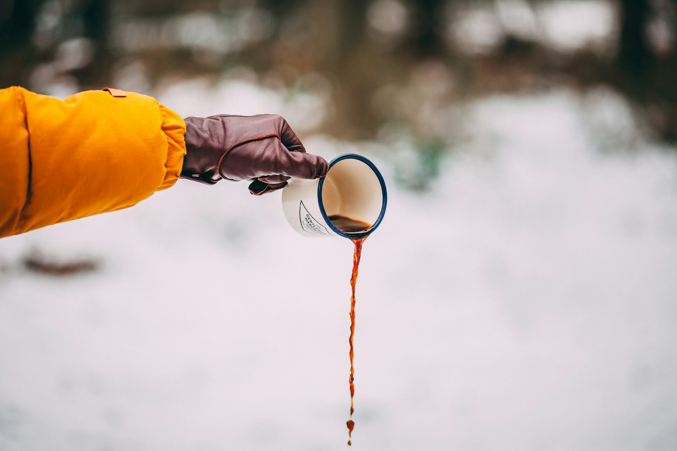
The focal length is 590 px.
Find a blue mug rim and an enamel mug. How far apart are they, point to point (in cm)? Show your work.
Blue mug rim: at (382, 192), depth ≈ 61.4 cm
Enamel mug: at (337, 198), depth ≈ 65.5 cm
Difference across the image ≈ 4.8 cm
Depth difference = 65.5 − 61.4 = 4.1 cm
Total distance = √(difference across the image² + depth difference²) = √(4.8² + 4.1²) = 6.3 cm
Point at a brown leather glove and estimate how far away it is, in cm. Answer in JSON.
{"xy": [247, 152], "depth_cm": 55.0}
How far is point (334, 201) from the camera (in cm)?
65.6
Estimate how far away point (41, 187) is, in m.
0.466
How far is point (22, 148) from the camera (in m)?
0.453
